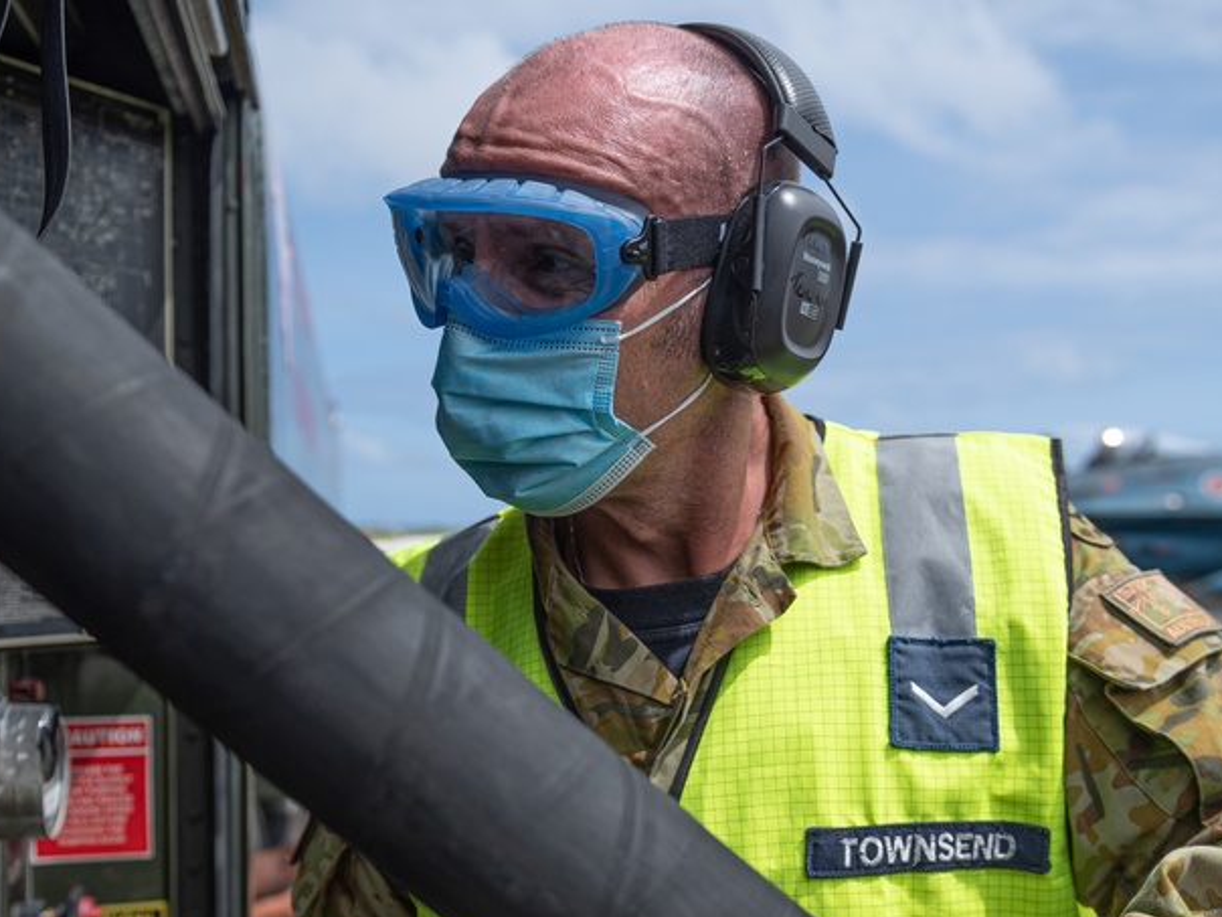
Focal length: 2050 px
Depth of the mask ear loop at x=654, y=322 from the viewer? 1070 millimeters
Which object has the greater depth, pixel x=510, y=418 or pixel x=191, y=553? pixel x=510, y=418
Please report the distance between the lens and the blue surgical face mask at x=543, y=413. 1054 millimeters
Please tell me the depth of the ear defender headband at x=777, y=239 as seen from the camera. 1075 millimeters
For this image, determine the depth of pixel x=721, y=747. 1055 millimeters
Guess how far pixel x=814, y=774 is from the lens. 1042 millimeters
